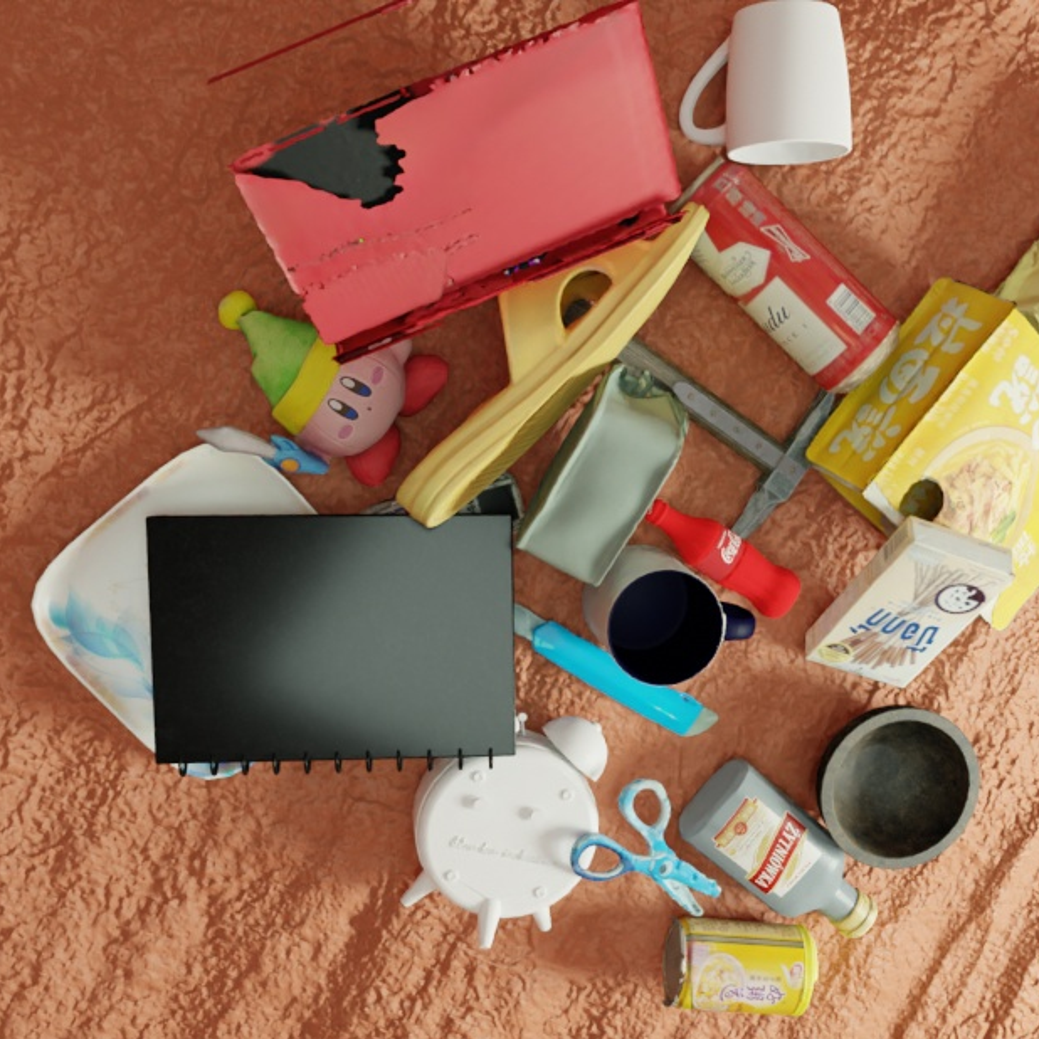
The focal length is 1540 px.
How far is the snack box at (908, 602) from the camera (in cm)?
107.4
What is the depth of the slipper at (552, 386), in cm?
96.6
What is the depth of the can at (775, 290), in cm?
102.2
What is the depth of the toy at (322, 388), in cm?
98.4
